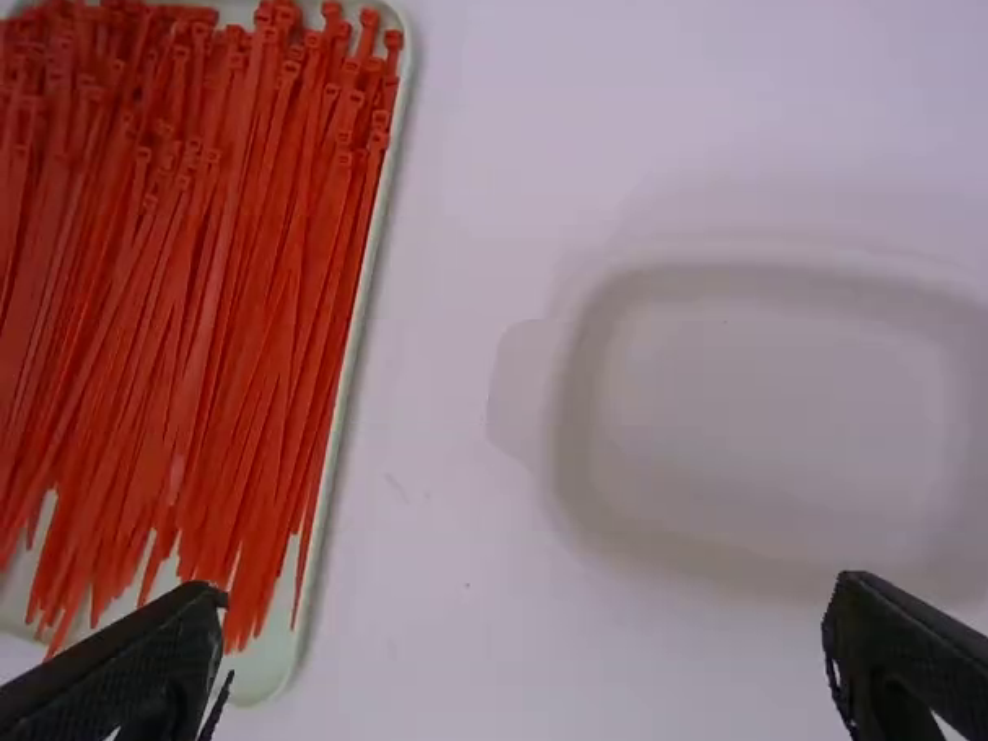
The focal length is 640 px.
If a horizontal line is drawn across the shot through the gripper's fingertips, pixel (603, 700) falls below it.
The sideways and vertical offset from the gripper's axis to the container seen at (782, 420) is 114 millimeters right and 68 millimeters down.
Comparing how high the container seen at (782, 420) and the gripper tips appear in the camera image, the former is higher.
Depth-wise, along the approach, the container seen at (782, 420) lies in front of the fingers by 178 millimeters.
